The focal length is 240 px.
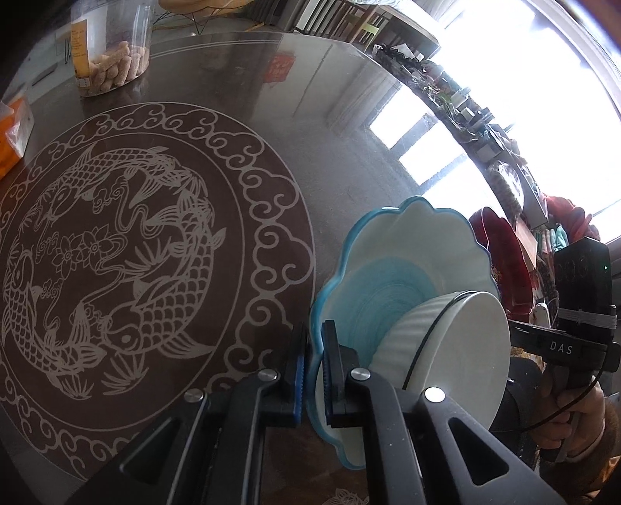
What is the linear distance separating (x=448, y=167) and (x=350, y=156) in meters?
0.231

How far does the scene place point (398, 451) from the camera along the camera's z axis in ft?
0.140

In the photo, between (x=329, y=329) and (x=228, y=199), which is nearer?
(x=329, y=329)

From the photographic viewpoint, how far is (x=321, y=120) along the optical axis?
9.59 inches

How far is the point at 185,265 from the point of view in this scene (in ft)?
0.462

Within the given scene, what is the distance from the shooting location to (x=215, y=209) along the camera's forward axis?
16.1cm

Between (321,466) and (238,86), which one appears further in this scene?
(238,86)

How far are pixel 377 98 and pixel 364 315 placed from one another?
0.384 meters

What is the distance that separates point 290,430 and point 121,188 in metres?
0.215

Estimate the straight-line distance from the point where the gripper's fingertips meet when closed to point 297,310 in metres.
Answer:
0.035

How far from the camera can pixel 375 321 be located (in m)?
0.147

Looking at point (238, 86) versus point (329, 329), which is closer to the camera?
point (329, 329)

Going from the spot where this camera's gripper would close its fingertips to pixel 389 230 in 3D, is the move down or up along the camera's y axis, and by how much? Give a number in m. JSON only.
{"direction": "up", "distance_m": 0.057}

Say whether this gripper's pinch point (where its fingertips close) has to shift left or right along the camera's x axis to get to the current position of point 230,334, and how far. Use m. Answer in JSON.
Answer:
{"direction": "left", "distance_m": 0.052}

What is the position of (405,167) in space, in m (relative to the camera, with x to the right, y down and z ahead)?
(0.120, -0.131, 0.279)

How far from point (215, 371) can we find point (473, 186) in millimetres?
500

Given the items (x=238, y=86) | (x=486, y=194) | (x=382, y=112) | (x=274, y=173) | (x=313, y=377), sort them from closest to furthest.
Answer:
(x=313, y=377), (x=274, y=173), (x=238, y=86), (x=382, y=112), (x=486, y=194)

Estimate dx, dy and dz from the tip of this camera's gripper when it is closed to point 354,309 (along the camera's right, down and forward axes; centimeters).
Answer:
(2.4, -1.0, 0.9)

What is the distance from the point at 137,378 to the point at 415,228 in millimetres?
204

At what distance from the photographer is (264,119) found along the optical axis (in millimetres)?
209

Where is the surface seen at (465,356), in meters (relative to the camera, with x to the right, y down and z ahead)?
(0.102, 0.060, 0.129)

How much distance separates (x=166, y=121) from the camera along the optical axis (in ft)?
0.535

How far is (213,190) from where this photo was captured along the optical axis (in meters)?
0.164

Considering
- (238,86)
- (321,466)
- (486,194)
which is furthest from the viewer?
(486,194)

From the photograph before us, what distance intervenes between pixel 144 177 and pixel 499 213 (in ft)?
2.003

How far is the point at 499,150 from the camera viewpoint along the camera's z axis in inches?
22.87

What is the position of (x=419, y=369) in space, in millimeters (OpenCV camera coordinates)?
(45, 44, 89)
